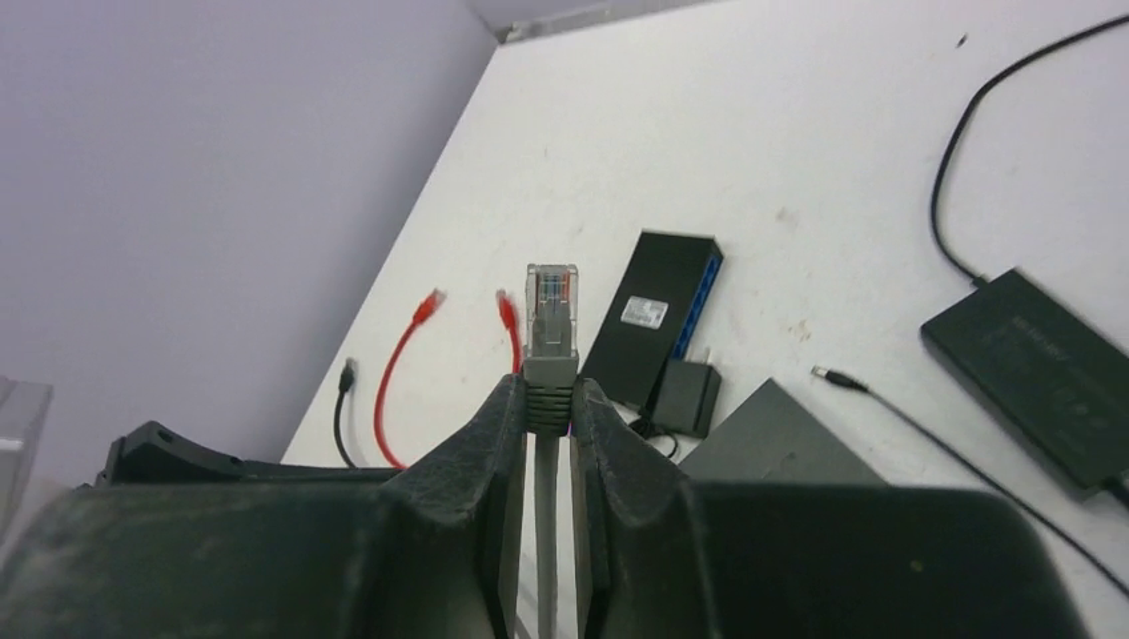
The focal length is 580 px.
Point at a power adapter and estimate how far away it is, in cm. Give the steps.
Position in the image: (1040, 369)
Opposite edges: (1004, 424), (1094, 331)
Size in the image = √((1094 - 1004)² + (424 - 331)²) = 129 px
True size ≈ 6.1 cm
Depth = focal length × true size / size in the image = 580 × 6.1 / 129 = 27.4 cm
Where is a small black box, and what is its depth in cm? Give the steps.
Position in the image: (649, 325)
Opposite edges: (614, 298), (692, 332)
Size in the image = √((692 - 614)² + (332 - 298)²) = 85 px
True size ≈ 6.9 cm
Depth = focal length × true size / size in the image = 580 × 6.9 / 85 = 47.1 cm
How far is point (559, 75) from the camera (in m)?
0.701
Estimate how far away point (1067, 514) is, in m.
0.281
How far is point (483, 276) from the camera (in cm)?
61.2
